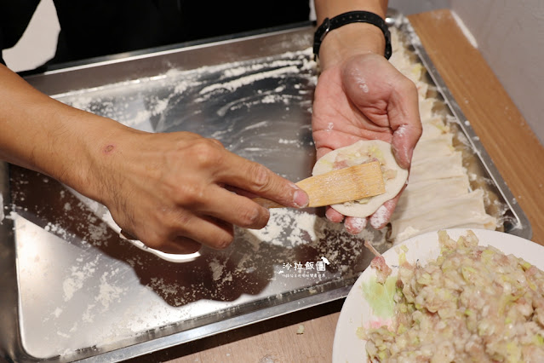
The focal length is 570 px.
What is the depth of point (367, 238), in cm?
55.4
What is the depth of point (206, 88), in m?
0.66
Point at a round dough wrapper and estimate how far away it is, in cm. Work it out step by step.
Location: (361, 158)
Edges: (324, 155), (400, 189)
Size in the image = √((400 − 324)² + (189 − 155)²) = 83 px
Actual size ≈ 7.8 cm
Distance = focal length × actual size ÷ size in the image = 570 × 7.8 ÷ 83 = 53.6 cm
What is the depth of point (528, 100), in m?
0.62
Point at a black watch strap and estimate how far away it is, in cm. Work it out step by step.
Location: (348, 20)
Edges: (316, 30), (386, 25)
Size in the image = √((386 − 316)² + (30 − 25)²) = 70 px
Actual size ≈ 7.5 cm
Distance = focal length × actual size ÷ size in the image = 570 × 7.5 ÷ 70 = 61.1 cm
